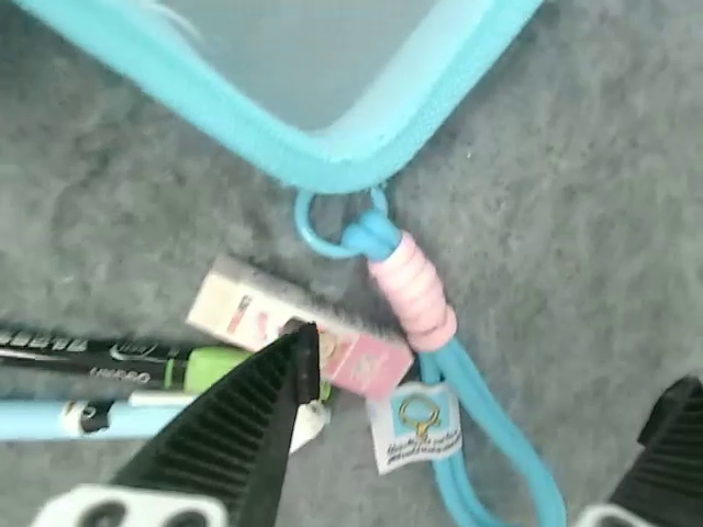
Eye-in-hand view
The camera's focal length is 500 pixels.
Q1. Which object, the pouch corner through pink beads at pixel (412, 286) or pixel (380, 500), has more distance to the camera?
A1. pixel (380, 500)

